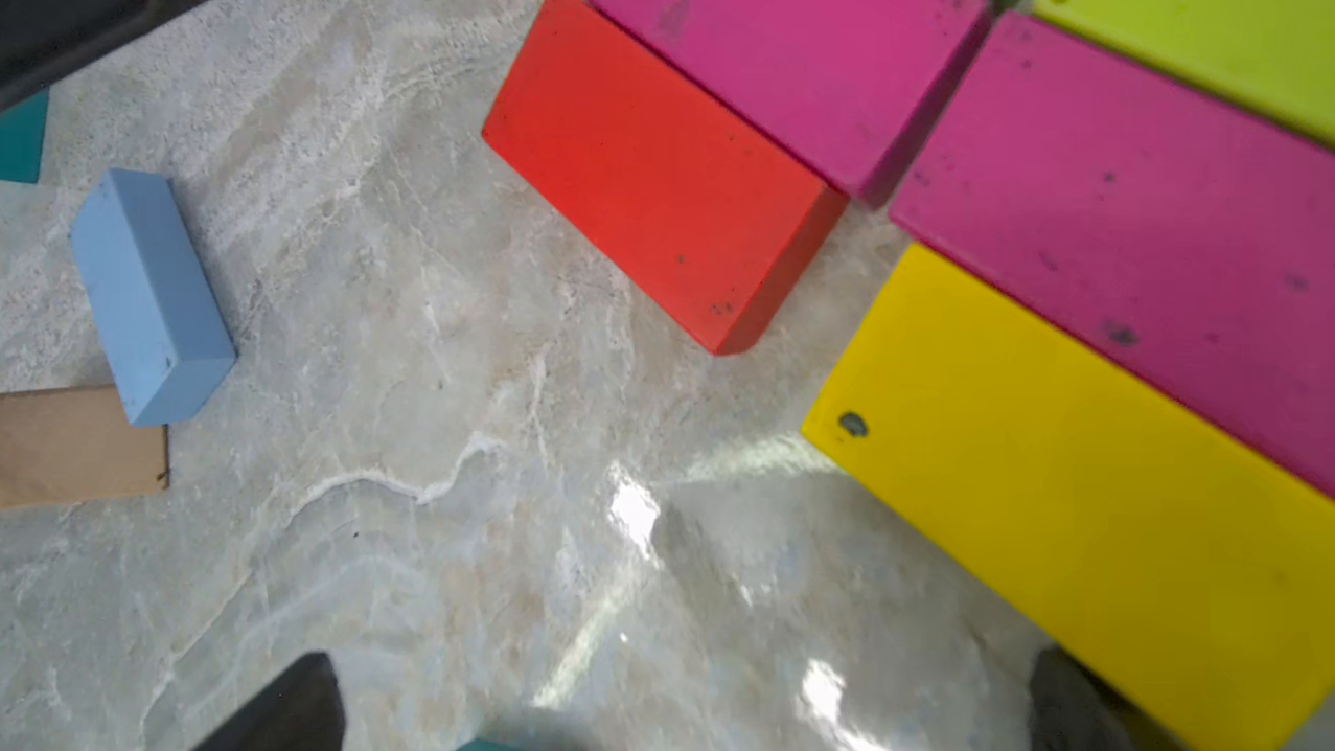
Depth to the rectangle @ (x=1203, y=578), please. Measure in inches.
3 inches.
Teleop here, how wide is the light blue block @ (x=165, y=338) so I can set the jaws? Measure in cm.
3 centimeters.
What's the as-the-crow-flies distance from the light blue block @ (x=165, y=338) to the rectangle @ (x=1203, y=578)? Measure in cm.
21 centimeters.
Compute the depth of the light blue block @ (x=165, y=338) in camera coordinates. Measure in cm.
17 centimeters.
